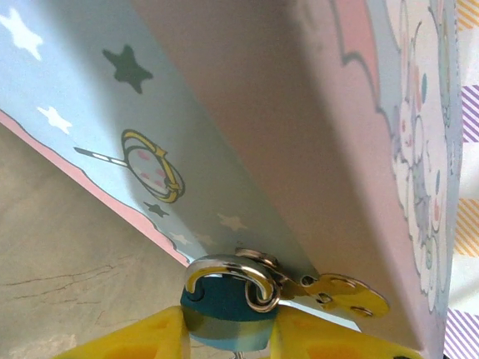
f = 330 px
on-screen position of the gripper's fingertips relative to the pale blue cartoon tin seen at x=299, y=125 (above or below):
below
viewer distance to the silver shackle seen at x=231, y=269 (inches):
3
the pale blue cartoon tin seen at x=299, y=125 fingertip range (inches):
3
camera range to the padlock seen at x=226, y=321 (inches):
3
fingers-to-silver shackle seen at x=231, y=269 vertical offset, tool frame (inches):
up 1
